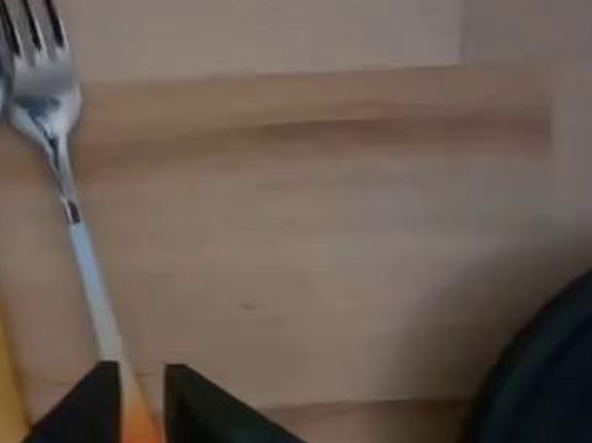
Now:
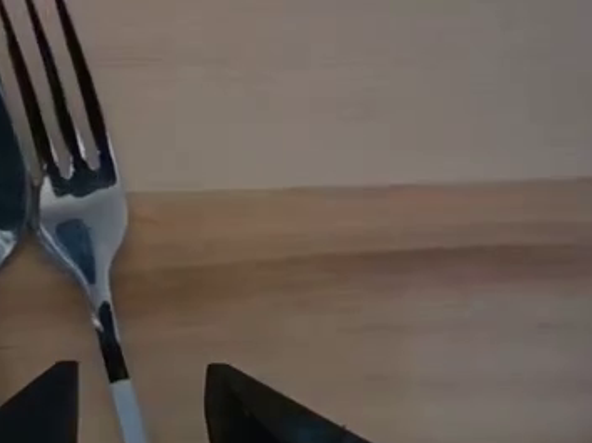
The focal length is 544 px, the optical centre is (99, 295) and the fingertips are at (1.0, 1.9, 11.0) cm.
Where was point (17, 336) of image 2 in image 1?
out of view
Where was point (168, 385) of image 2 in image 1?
[119, 234]
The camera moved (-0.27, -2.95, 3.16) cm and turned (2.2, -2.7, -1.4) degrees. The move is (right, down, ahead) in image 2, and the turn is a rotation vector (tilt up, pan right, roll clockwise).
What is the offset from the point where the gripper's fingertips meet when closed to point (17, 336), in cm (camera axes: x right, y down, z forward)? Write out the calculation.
Same point in image 1: out of view, so can't triangulate
Depth ~ 11.4 cm
Right of the camera = (x - centre x) * depth / focal length = (17 - 99) * 11.4 / 544 = -1.7 cm
Down from the camera = (y - centre y) * depth / focal length = (336 - 295) * 11.4 / 544 = 0.9 cm
From the fingertips = (right, down, depth) - fingertips = (-1.7, 0.9, 11.4) - (1.0, 1.9, 11.0) = (-2.7, -1.0, 0.4) cm
Between the fingers? maybe
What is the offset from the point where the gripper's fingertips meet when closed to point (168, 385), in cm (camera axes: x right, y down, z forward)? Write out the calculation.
Same point in image 1: (119, 234)
Lens distortion: small
With the camera's turn undone = (119, 234) rotated by (-2.2, 2.7, 1.4) degrees = (146, 256)
Parallax in y = 256 - 385 = -129 px
Pixels from centre = 256 - 295 = -39 px
Depth = (focal length * move down - pixels from centre * move ahead) / parallax = (544 * (-2.95) - (-39) * 3.16) / (-129) = (-1604.8 - (-123.24)) / (-129) = -1481.56 / (-129) = 11.5 cm
Right of the camera = (x - centre x) * depth / focal length = (168 - 99) * 11.5 / 544 = 1.5 cm
Down from the camera = (y - centre y) * depth / focal length = (385 - 295) * 11.5 / 544 = 1.9 cm
From the fingertips = (right, down, depth) - fingertips = (1.5, 1.9, 11.5) - (1.0, 1.9, 11.0) = (0.5, 0.0, 0.5) cm
Between the fingers? maybe
